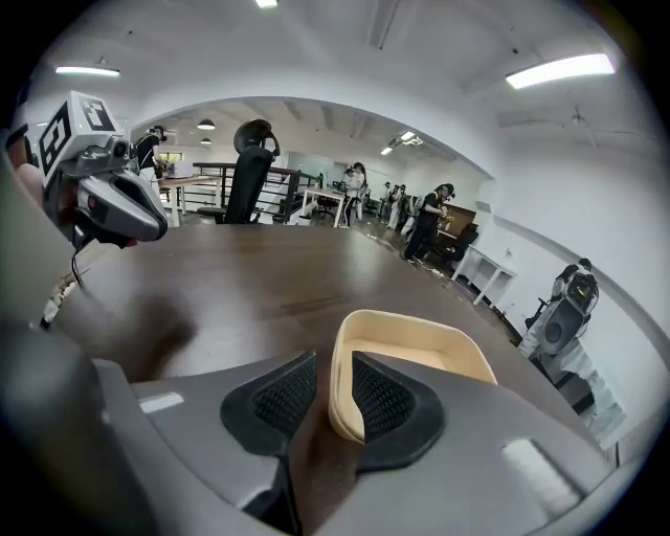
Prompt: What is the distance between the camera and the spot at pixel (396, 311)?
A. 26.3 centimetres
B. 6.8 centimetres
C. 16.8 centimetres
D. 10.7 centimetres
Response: A

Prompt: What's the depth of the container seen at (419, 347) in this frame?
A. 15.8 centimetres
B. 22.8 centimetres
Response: A

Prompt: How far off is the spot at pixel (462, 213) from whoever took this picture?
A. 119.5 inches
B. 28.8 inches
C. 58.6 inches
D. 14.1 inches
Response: A

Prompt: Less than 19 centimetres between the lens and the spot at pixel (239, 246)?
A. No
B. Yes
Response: A

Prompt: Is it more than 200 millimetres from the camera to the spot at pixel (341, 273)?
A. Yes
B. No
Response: A

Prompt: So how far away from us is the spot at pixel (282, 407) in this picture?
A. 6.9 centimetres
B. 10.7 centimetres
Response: A

